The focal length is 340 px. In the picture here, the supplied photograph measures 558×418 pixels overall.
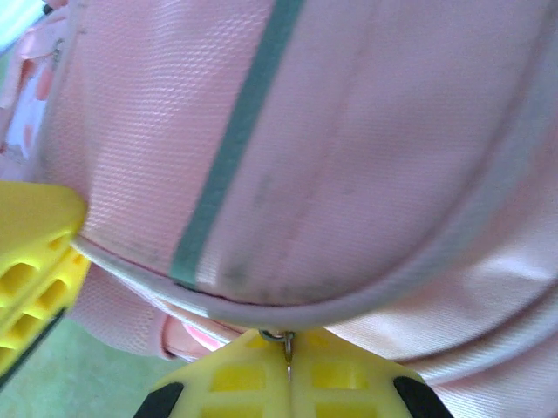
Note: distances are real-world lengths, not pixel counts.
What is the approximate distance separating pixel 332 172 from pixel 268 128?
2.2 cm

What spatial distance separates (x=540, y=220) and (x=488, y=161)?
2.8cm

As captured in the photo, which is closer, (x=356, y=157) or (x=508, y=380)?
(x=356, y=157)

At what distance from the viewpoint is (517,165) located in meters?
0.090

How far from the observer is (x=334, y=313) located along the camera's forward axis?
8.6 cm

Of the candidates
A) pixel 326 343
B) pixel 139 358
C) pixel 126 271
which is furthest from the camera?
pixel 139 358

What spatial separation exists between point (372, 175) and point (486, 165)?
0.030 metres

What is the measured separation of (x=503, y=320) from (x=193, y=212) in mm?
107

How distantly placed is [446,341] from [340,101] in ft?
0.293

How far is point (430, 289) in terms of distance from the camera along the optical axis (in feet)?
0.364

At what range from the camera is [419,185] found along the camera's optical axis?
91mm

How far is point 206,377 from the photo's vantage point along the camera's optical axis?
6.6 centimetres

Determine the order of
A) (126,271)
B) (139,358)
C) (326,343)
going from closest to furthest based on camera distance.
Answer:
(326,343) → (126,271) → (139,358)

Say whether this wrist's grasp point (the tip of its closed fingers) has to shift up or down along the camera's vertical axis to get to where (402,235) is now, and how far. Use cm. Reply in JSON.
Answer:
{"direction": "up", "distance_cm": 3.0}

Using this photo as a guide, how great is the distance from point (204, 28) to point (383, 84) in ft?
0.198

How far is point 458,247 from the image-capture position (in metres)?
0.087

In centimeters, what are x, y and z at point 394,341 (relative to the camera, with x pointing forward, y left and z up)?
(12.0, -4.0, -4.7)

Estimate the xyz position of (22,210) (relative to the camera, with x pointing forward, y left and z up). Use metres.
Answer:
(0.099, 0.077, 0.000)

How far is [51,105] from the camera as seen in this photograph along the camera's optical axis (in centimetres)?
12.8

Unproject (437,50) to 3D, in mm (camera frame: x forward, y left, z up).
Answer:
(96, -45, 46)

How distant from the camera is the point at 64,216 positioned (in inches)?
4.17

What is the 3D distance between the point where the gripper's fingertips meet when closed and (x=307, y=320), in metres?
0.012

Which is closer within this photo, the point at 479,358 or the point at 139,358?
the point at 479,358

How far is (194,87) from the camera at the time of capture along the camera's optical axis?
106mm

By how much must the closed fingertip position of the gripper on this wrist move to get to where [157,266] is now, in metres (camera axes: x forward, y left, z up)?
(0.006, 0.038, 0.020)

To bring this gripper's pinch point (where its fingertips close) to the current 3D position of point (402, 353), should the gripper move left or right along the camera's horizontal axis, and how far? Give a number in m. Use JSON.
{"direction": "right", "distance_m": 0.042}

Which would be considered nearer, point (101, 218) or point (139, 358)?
point (101, 218)
